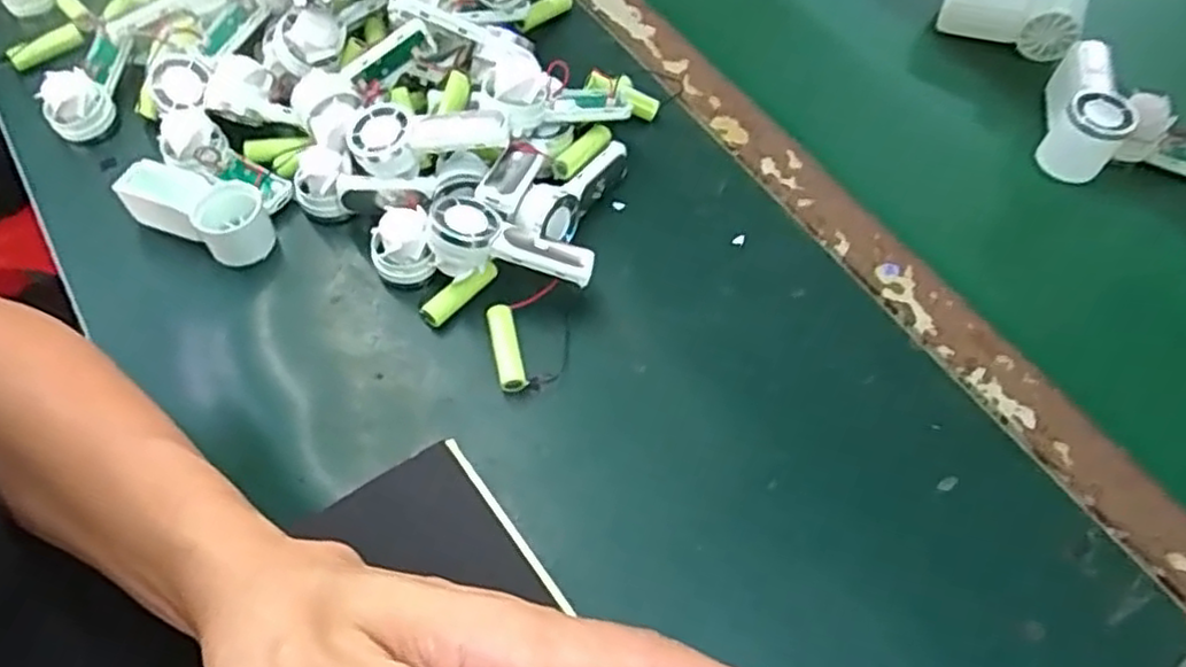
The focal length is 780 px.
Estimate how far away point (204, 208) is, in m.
0.46
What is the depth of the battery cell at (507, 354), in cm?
43.7
